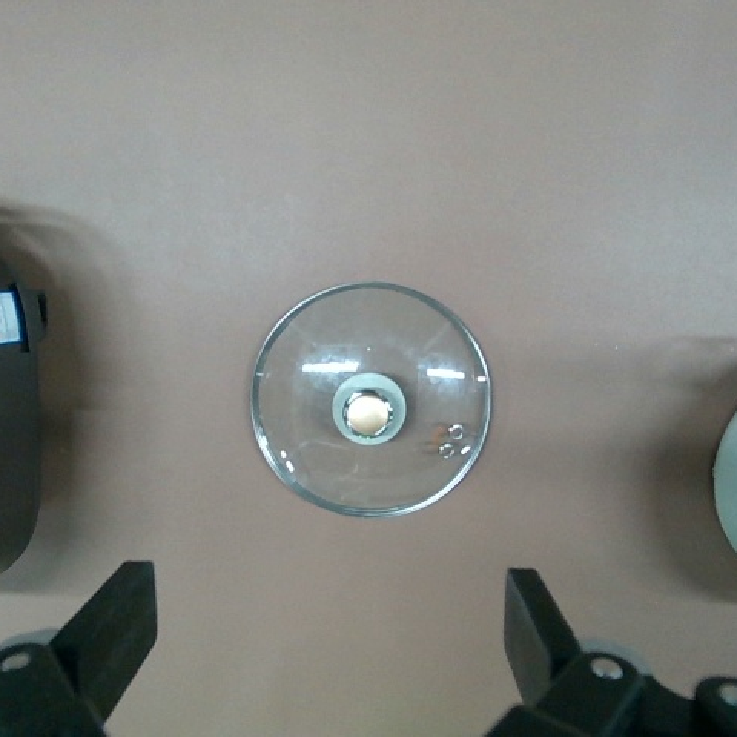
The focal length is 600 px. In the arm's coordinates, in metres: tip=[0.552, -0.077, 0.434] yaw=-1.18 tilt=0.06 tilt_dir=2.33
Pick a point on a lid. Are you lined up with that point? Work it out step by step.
Lid: at (372, 383)
Spot straight below the gripper: (379, 397)
Gap right in the image ~ -0.007 m
Gap up in the image ~ 0.012 m
Image right, in the arm's axes = (cos(yaw), sin(yaw)) = (cos(-1.18), sin(-1.18)) = (0.381, -0.925)
Image up, in the arm's axes = (-sin(yaw), cos(yaw)) = (0.925, 0.381)
Move = gap right * image right + gap up * image up = -0.007 * (0.381, -0.925) + 0.012 * (0.925, 0.381) = (0.008, 0.011) m
Target = tip + move = (0.552, -0.077) + (0.008, 0.011) = (0.560, -0.066) m
Distance to move = sqrt(0.008**2 + 0.011**2) = 0.014 m
Lined up (within 0.02 m)? 0.014 < 0.02, so yes
